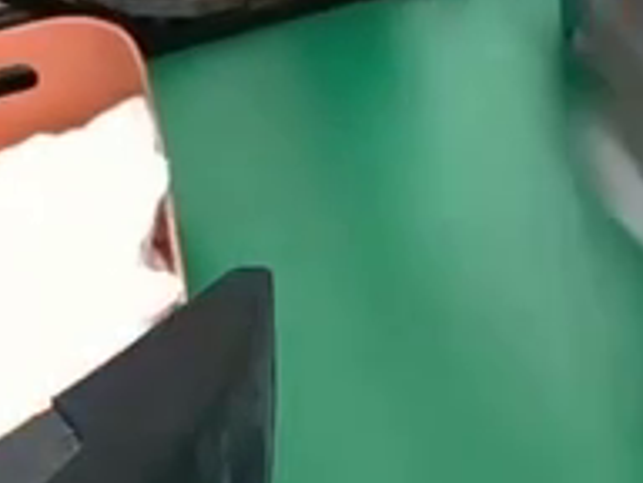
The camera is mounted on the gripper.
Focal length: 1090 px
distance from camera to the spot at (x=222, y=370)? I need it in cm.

The depth is 8.3 centimeters.

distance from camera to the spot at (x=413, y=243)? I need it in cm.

The depth is 61.4 centimeters.

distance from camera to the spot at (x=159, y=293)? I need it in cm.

The depth is 51.9 centimeters.

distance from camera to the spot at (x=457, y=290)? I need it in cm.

The depth is 59.2 centimeters.

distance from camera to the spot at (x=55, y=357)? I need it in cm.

The depth is 49.8 centimeters.

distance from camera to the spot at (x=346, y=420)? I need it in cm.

The depth is 55.9 centimeters.

